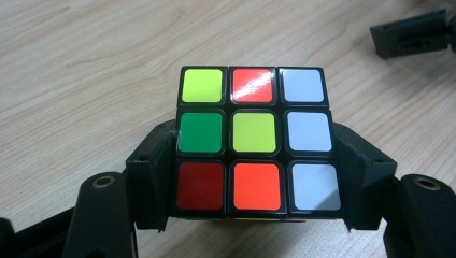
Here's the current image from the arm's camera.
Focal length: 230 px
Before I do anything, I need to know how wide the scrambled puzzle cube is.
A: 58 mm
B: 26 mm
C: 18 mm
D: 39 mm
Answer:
A
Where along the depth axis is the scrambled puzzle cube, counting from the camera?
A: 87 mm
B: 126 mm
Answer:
A
